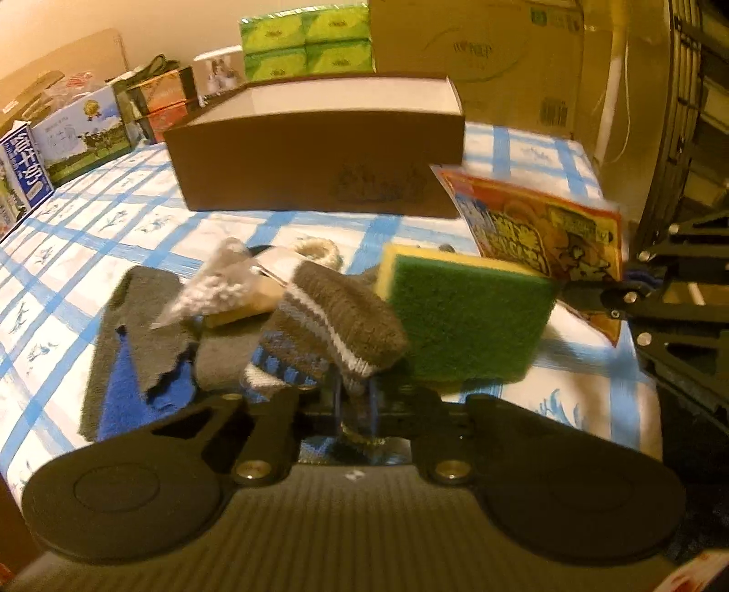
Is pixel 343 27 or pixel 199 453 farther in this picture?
pixel 343 27

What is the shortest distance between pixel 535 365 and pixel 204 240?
34.9 centimetres

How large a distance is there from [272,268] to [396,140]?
0.562 feet

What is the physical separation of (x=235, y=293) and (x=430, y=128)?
223mm

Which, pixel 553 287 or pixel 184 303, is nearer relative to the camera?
pixel 553 287

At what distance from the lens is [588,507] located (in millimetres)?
40

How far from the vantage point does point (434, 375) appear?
7.75 inches

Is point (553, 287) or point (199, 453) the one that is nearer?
point (199, 453)

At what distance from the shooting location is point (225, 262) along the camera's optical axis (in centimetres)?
21.0

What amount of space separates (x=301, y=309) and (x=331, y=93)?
1.520ft

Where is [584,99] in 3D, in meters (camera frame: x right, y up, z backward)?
(0.688, 0.566, -0.724)

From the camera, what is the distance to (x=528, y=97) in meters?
0.50

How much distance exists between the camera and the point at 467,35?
0.46 metres

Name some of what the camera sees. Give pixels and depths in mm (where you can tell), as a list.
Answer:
- brown striped knit sock (337, 328): 141 mm
- rope ring (315, 249)

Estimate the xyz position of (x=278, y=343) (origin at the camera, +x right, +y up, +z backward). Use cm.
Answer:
(-4.0, -2.9, -17.6)

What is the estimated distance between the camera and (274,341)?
178 mm

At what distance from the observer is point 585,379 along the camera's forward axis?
0.659 ft

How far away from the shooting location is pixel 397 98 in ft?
1.56
